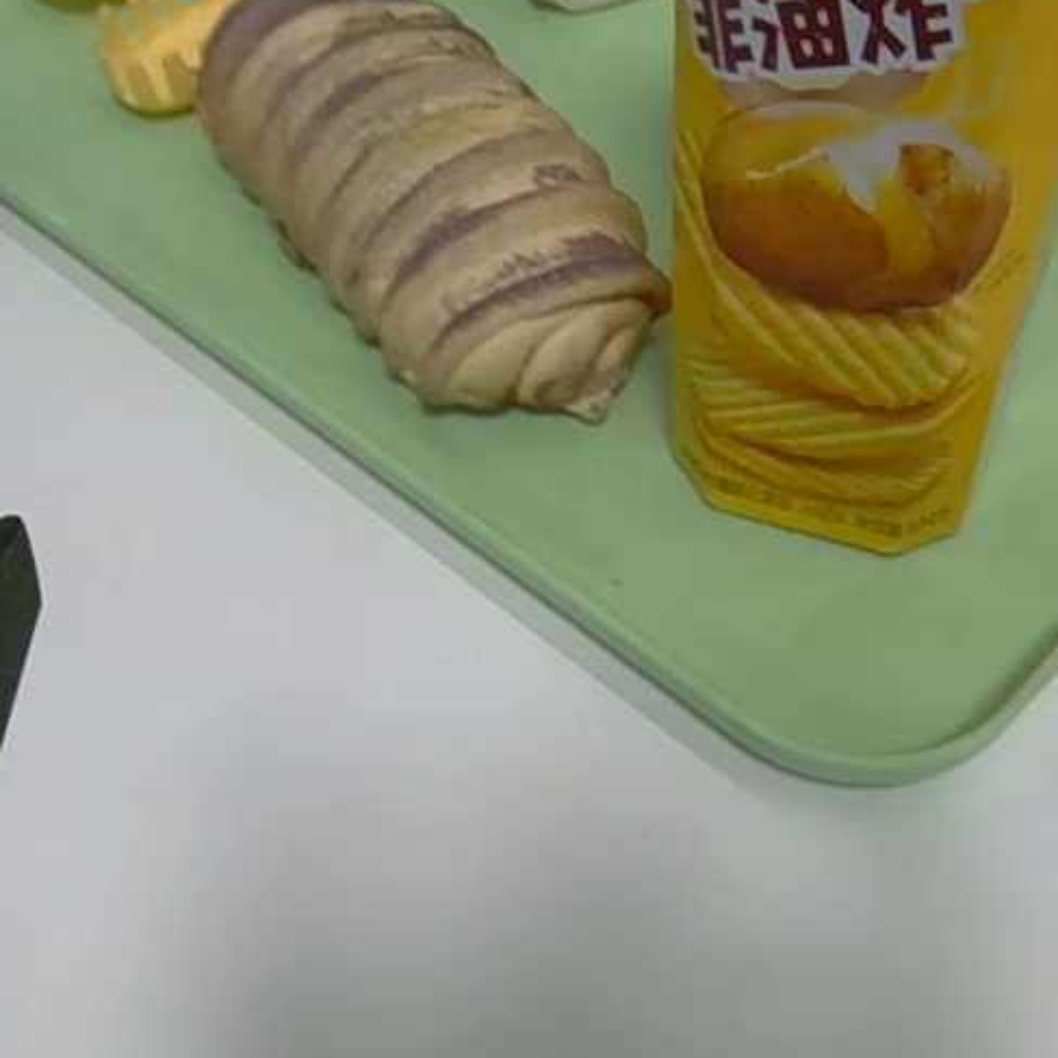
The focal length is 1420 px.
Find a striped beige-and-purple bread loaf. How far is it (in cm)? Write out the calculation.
Pixel: (428, 183)
Edges: (327, 285), (544, 105)
Apparent size = √((544 − 327)² + (285 − 105)²) = 282 px
True size ≈ 6.3 cm
Depth = focal length × true size / apparent size = 1420 × 6.3 / 282 = 31.7 cm
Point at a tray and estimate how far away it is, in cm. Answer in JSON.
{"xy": [861, 660], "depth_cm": 27.4}
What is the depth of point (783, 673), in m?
0.273
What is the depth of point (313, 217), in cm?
31.9
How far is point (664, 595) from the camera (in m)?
0.286
